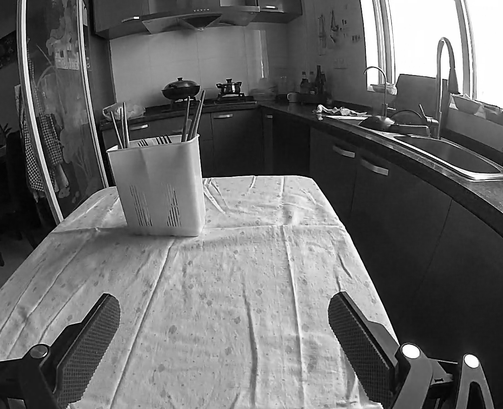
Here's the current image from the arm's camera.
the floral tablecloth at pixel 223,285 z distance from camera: 12.2 inches
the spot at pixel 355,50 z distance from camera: 56.1 inches
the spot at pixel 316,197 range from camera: 21.1 inches
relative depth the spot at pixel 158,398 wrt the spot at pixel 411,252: -16.0 inches
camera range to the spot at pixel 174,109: 73.9 inches
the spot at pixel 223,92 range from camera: 80.6 inches
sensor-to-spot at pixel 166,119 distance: 71.1 inches
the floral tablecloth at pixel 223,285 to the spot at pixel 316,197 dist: 12.1 inches
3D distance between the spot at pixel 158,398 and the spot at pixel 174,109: 79.0 inches
